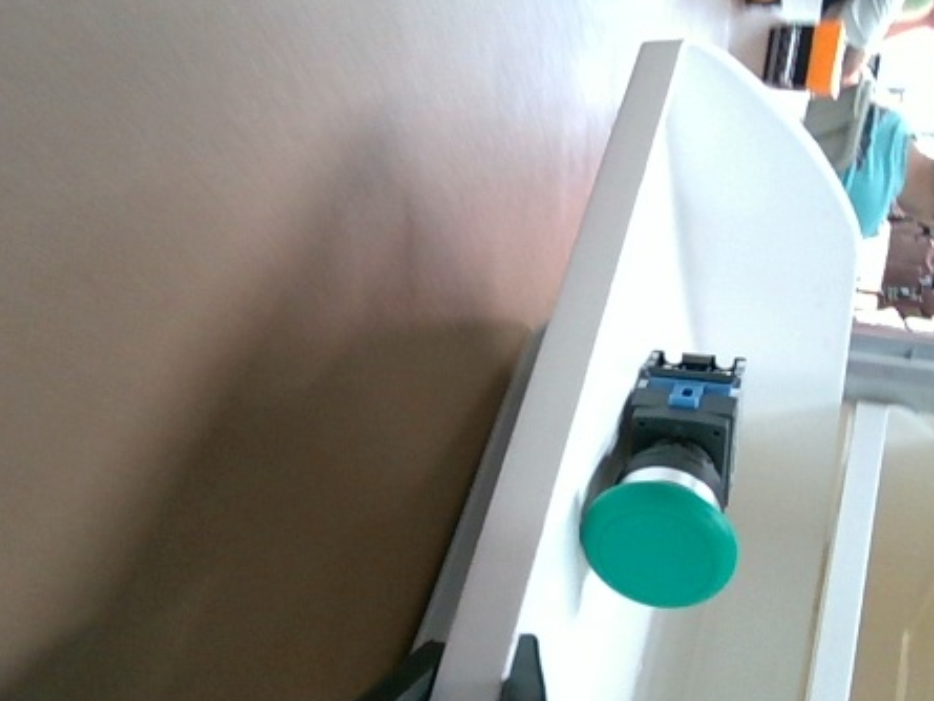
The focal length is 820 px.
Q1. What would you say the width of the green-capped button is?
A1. 3.7 centimetres

